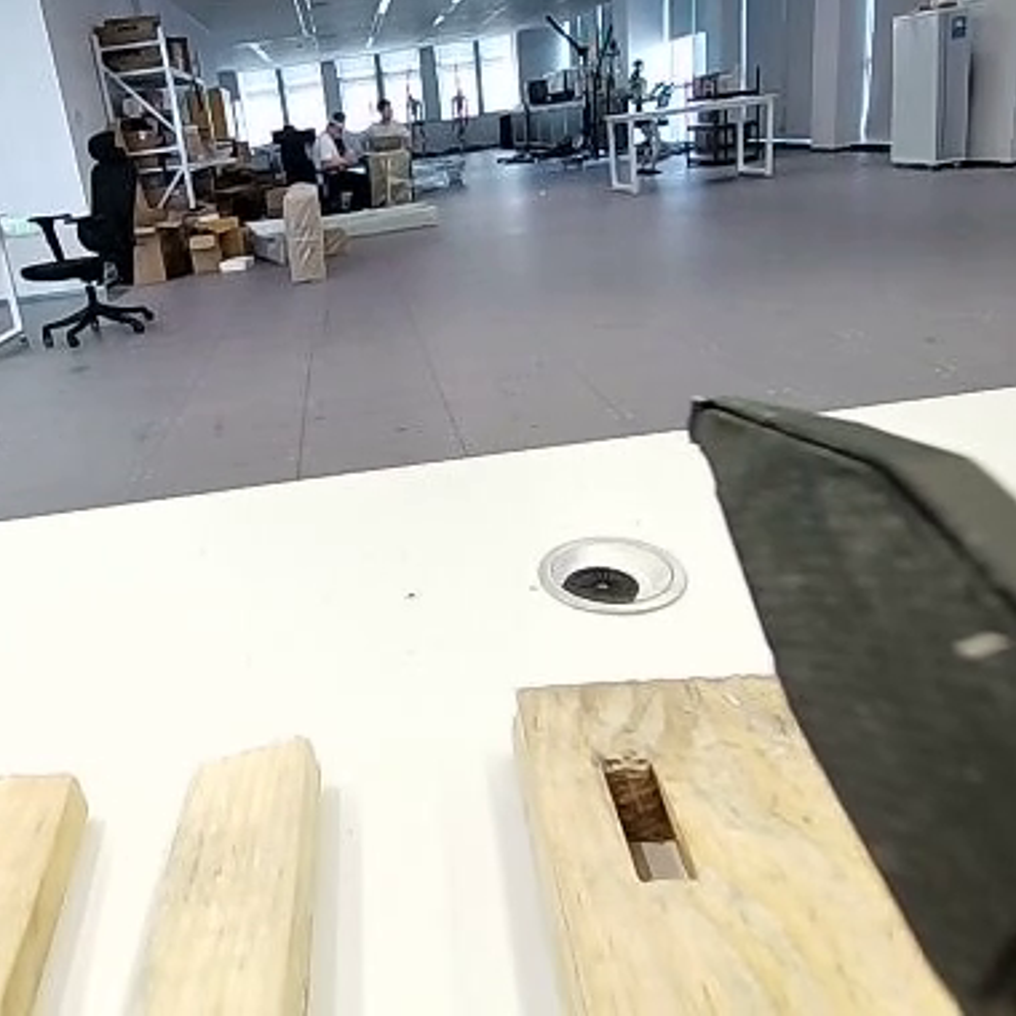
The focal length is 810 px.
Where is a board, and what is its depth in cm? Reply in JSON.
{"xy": [231, 929], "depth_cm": 19.0}
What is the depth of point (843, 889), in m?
0.186
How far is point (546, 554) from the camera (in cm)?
38.3
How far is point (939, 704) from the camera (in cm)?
5.8
